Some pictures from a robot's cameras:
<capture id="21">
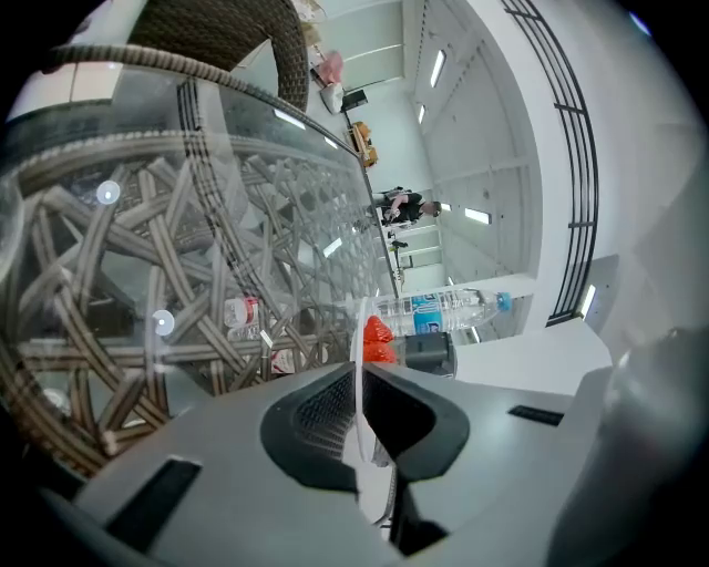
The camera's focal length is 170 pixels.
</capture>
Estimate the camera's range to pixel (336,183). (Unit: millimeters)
236
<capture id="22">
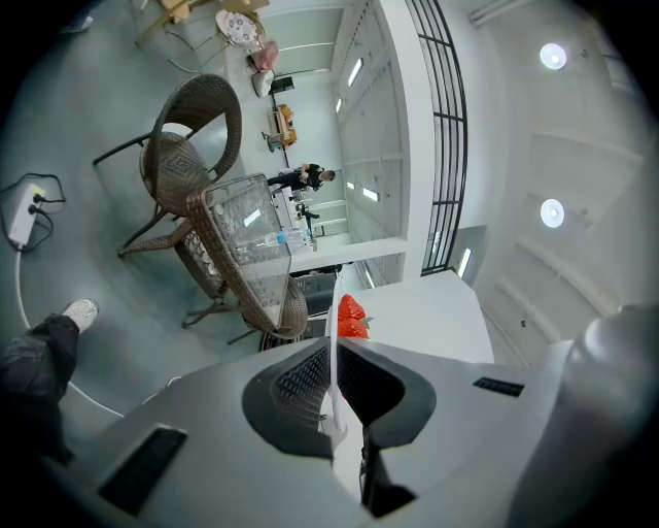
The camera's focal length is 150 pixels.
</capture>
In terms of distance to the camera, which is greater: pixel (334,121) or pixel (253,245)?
pixel (334,121)
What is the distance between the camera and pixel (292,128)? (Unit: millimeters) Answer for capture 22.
4778
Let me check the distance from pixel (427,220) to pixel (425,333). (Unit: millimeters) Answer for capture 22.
1823
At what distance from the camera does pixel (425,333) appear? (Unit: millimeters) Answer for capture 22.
2036
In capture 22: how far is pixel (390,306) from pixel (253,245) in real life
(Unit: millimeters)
2522
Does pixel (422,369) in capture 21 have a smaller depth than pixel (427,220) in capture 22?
yes
